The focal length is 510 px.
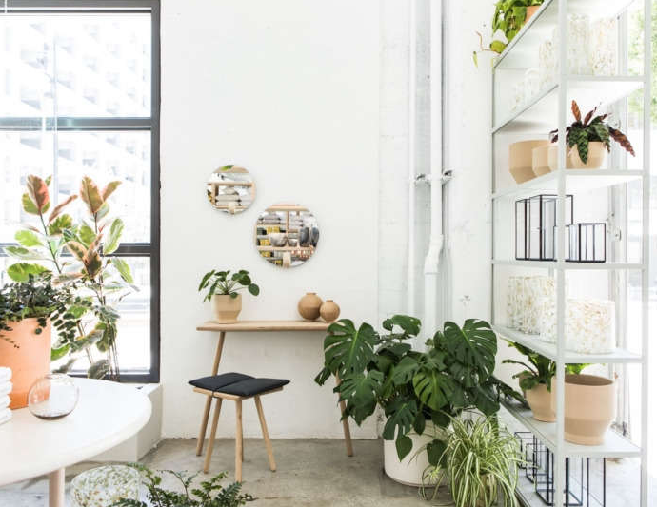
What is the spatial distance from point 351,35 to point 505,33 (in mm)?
997

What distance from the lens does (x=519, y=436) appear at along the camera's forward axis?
269 cm

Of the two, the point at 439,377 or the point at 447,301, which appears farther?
the point at 447,301

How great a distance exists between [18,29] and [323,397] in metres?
3.19

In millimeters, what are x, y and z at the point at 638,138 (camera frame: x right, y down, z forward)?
(1532, -570, 2523)

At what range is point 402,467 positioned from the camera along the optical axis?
246 cm

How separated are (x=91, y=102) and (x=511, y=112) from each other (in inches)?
104

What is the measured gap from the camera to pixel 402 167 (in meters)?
3.22

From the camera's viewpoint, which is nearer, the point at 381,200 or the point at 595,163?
the point at 595,163

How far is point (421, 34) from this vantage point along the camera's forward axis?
3.15 metres

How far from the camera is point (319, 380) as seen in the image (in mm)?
2523

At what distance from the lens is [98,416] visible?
3.85 ft

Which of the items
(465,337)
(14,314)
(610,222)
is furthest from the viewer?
(610,222)

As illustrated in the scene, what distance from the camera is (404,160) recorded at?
10.5ft

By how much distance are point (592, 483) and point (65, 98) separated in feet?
12.5

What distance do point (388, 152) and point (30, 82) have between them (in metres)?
2.45

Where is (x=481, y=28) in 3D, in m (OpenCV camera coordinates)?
(0.84, -1.24, 2.79)

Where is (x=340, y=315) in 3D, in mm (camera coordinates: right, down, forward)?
(74, 390, 3199)

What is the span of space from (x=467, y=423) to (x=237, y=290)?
154 centimetres

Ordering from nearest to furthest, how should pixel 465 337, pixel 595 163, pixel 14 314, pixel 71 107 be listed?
pixel 14 314
pixel 595 163
pixel 465 337
pixel 71 107

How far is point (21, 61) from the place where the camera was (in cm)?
342

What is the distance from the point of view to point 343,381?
2368 mm

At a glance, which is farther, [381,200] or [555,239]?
[381,200]
